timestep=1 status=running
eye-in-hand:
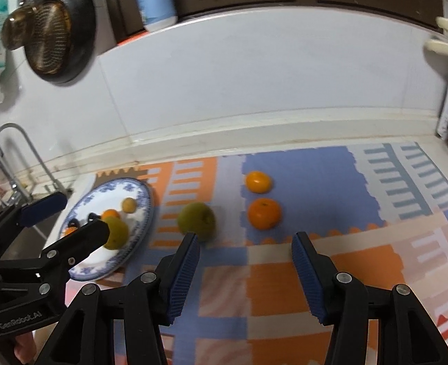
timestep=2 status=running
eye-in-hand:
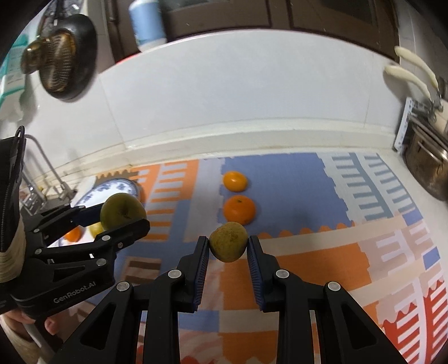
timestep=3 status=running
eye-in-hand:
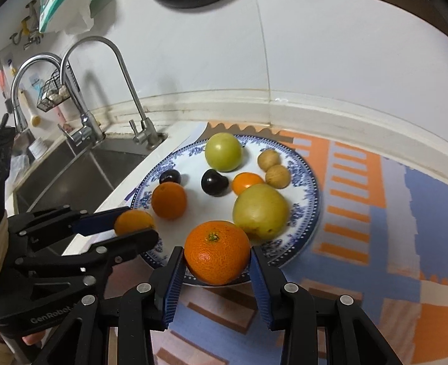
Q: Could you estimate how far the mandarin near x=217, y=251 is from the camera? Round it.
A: 10 cm.
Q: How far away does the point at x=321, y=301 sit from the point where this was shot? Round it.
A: 7 cm.
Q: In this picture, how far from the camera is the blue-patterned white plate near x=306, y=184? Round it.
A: 20 cm.
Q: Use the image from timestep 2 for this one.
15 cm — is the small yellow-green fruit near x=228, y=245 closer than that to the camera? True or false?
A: True.
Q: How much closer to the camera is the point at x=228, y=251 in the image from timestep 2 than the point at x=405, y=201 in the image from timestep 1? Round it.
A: 12 cm.
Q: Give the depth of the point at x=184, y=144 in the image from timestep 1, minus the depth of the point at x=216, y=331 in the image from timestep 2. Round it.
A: 28 cm.
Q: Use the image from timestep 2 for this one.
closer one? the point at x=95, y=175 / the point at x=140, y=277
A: The point at x=140, y=277.
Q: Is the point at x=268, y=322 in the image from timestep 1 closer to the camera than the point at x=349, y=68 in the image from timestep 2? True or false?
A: True.
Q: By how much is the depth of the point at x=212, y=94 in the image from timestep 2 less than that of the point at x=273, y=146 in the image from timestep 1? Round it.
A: 8 cm.
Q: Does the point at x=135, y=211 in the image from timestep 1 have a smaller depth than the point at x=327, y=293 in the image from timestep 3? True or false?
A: False.
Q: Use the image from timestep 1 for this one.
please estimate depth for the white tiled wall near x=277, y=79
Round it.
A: 32 cm.
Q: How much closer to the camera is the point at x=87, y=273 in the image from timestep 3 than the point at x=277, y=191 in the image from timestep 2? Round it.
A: 18 cm.
